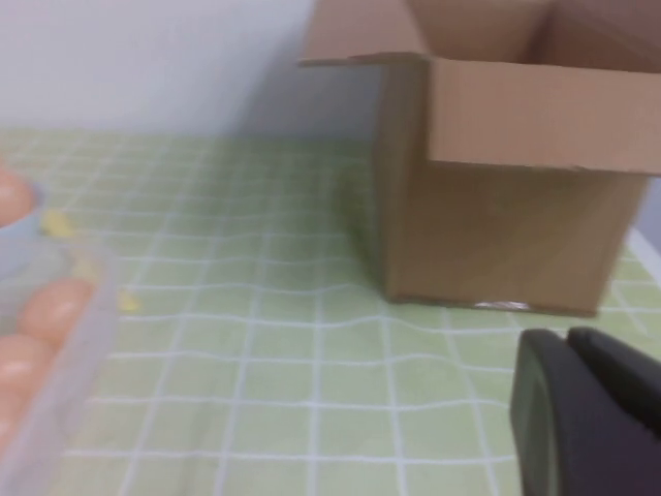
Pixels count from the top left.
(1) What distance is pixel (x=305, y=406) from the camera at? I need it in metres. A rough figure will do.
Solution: Approx. 0.36 m
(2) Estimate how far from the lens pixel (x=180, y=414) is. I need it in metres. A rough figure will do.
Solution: Approx. 0.35 m
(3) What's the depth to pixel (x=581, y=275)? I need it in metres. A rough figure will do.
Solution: Approx. 0.43 m
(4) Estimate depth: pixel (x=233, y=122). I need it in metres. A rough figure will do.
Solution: Approx. 0.70 m
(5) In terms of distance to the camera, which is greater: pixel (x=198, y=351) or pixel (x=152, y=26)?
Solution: Pixel (x=152, y=26)
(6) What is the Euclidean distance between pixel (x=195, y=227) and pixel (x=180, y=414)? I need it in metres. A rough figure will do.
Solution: Approx. 0.21 m
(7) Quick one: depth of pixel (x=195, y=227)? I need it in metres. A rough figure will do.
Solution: Approx. 0.53 m
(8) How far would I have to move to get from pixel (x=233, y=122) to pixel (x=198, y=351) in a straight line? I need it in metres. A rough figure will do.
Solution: Approx. 0.37 m
